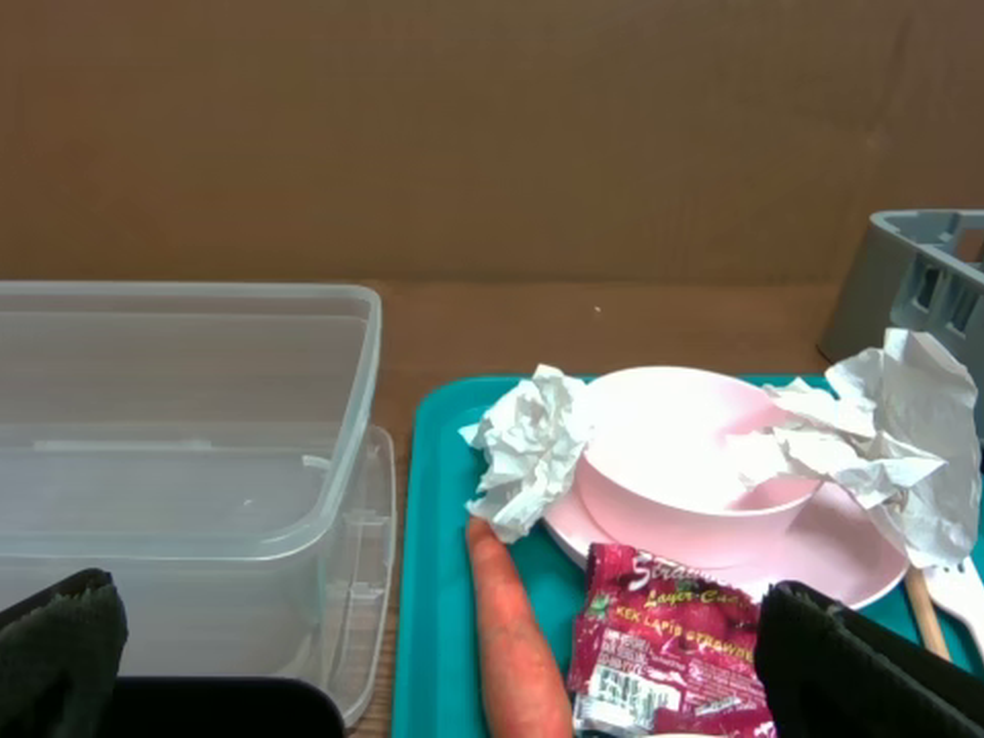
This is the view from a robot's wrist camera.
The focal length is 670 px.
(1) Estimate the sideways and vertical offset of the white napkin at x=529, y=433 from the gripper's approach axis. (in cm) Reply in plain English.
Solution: In the tool frame, pointing the fingers straight at the white napkin at x=529, y=433 calls for a shift of 4 centimetres to the right and 8 centimetres down.
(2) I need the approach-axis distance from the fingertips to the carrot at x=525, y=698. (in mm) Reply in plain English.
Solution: Only counting the approach direction, the carrot at x=525, y=698 is forward of the fingertip plane by 83 millimetres.
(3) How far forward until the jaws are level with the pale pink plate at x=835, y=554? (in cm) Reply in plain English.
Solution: Along where the gripper points, the separation between its tips and the pale pink plate at x=835, y=554 is 17 centimetres.
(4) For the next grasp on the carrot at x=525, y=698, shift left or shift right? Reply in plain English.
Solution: Aligning the TCP with the carrot at x=525, y=698 requires a shift to the right.
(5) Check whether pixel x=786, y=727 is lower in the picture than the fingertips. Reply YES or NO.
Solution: YES.
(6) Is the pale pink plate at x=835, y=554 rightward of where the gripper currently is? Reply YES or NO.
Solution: YES.
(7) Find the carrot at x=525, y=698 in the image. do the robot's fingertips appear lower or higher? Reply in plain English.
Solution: The robot's fingertips are higher in the image.
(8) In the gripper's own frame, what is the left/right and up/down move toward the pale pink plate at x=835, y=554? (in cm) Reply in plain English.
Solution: In the tool frame, pointing the fingers straight at the pale pink plate at x=835, y=554 calls for a shift of 18 centimetres to the right and 14 centimetres down.
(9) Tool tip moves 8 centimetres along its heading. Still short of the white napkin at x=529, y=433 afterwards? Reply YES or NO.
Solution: YES.
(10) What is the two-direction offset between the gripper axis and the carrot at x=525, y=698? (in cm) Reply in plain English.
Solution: Aligning the claw with the carrot at x=525, y=698 in the gripper's own frame takes 3 centimetres to the right and 13 centimetres down.
